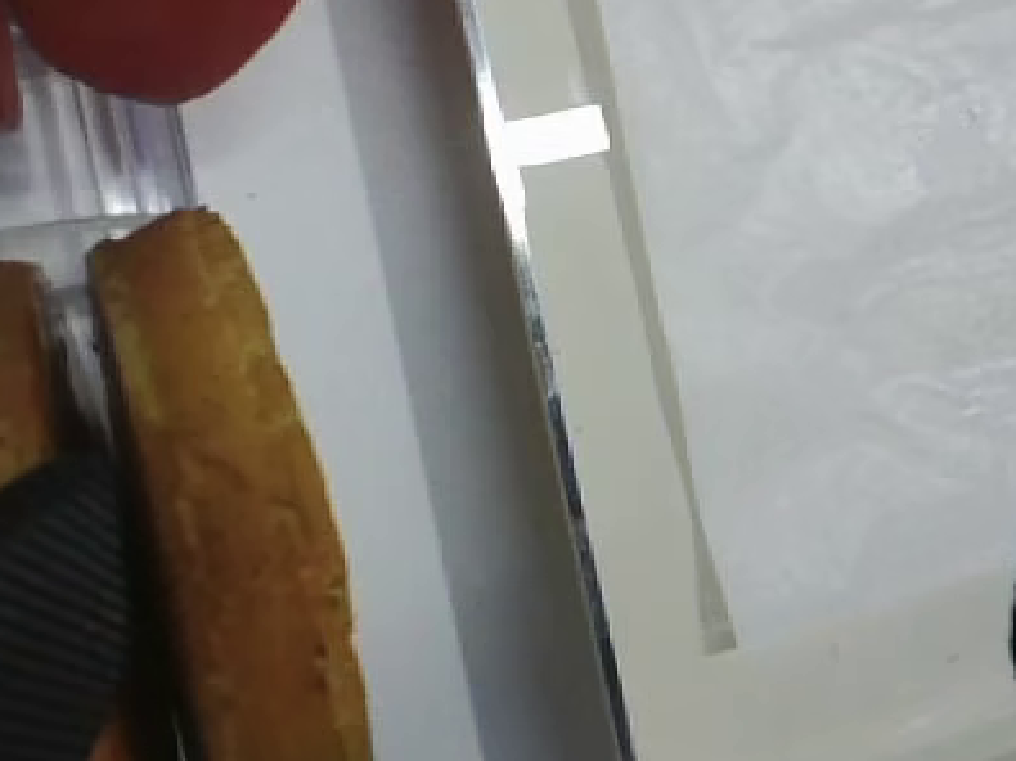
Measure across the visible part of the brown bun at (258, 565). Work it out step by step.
True size: about 1.9 cm
Endpoints: (161, 586), (340, 549)
Apparent size = sqrt((340 - 161)^2 + (586 - 549)^2) = 183 px
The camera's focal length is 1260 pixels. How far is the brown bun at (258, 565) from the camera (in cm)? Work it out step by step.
Depth = focal length * true size / apparent size = 1260 * 1.9 / 183 = 13.1 cm
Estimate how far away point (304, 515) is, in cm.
13.9
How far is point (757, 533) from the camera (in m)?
0.26
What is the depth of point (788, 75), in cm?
27.8
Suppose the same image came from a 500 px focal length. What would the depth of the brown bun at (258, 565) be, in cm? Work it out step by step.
Depth = focal length * true size / apparent size = 500 * 1.9 / 183 = 5.2 cm
